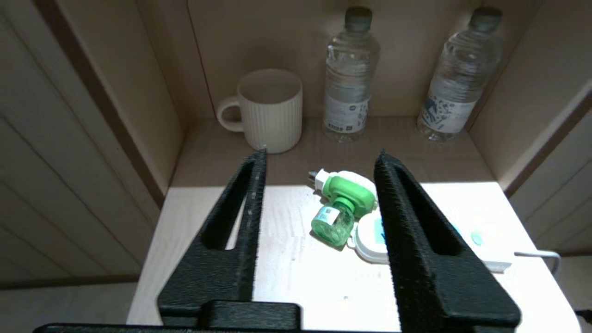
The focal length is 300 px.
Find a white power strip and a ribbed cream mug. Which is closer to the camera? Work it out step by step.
White power strip: pixel (491, 251), depth ≈ 32.0 cm
Ribbed cream mug: pixel (270, 108), depth ≈ 38.9 cm
Compare the depths: 32.0 < 38.9
Answer: white power strip
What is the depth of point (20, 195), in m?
0.706
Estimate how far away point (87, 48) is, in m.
0.253
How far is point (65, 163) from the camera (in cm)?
62.8
